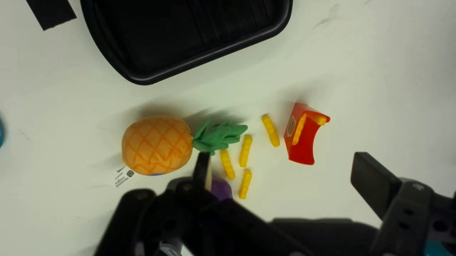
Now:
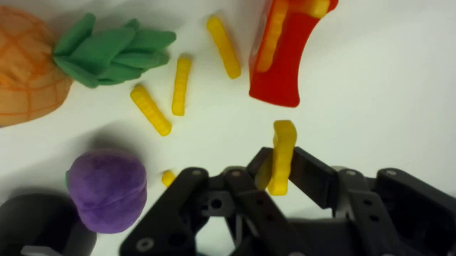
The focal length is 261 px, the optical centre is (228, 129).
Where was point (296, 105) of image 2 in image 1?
[312, 163]
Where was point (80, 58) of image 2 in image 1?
[205, 141]
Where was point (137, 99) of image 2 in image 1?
[223, 158]
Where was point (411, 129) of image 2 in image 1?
hidden
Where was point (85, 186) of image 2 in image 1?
hidden
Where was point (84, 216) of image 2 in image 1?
hidden
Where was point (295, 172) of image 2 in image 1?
moved
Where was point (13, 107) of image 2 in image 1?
[176, 165]
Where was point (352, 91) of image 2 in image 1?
[345, 153]
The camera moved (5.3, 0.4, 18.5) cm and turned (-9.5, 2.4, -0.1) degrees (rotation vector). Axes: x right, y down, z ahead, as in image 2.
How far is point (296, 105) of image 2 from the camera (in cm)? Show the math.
Same point in image 1: (312, 163)
Lens distortion: small
With the camera's turn undone = (312, 163) rotated by (9.5, -2.4, 0.1) degrees = (299, 120)
Disparity in y = 120 − 105 = 15 px
Pixels from centre = 120 − 129 = -9 px
Depth = (focal length × move down − pixels from centre × move ahead) / disparity = (261 × 0.4 − (-9) × 18.5) / 15 = (104.4 − (-166.5)) / 15 = 270.9 / 15 = 18.1 cm
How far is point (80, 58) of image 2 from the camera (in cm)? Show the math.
Same point in image 1: (205, 141)
Lens distortion: small
With the camera's turn undone = (205, 141) rotated by (9.5, -2.4, 0.1) degrees = (194, 97)
Disparity in x = 194 − 80 = 114 px
Pixels from centre = 194 − 228 = -34 px
Depth = (focal length × move right − pixels from centre × move ahead) / disparity = (261 × 5.3 − (-34) × 18.5) / 114 = (1383.3 − (-629)) / 114 = 2012.3 / 114 = 17.7 cm
